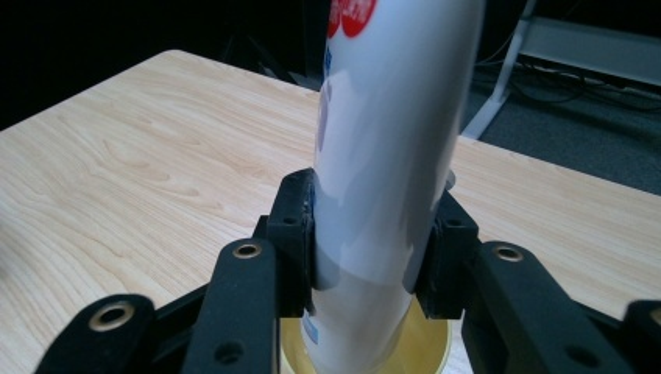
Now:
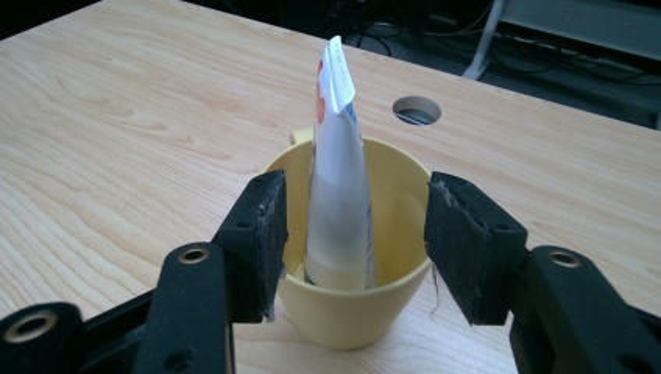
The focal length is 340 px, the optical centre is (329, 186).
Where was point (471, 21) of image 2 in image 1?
[491, 52]
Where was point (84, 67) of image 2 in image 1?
[127, 130]
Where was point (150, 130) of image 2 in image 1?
[185, 195]
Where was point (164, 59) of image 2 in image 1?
[197, 122]
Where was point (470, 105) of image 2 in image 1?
[484, 171]
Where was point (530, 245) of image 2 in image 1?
hidden
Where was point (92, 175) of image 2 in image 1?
[134, 241]
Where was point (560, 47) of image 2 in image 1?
[583, 76]
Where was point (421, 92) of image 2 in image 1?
hidden
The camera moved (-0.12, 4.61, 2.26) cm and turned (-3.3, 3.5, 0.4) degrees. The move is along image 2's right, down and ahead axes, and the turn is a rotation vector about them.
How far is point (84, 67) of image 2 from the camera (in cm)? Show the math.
Match in image 1: (127, 130)
Lens distortion: small
Corrected for the turn = (127, 130) rotated by (3.3, -3.5, -0.4) degrees = (95, 109)
Shift in y = 109 − 67 = 42 px
Pixels from centre = 109 − 186 = -77 px
Depth = (focal length × move down − pixels from centre × move ahead) ÷ shift = (340 × 4.61 − (-77) × 2.26) ÷ 42 = (1567.4 − (-174.02)) ÷ 42 = 1741.42 ÷ 42 = 41.5 cm
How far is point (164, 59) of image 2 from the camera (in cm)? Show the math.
Match in image 1: (197, 122)
Lens distortion: small
Corrected for the turn = (197, 122) rotated by (3.3, -3.5, -0.4) degrees = (170, 101)
Shift in y = 101 − 59 = 42 px
Pixels from centre = 101 − 186 = -85 px
Depth = (focal length × move down − pixels from centre × move ahead) ÷ shift = (340 × 4.61 − (-85) × 2.26) ÷ 42 = (1567.4 − (-192.1)) ÷ 42 = 1759.5 ÷ 42 = 41.9 cm
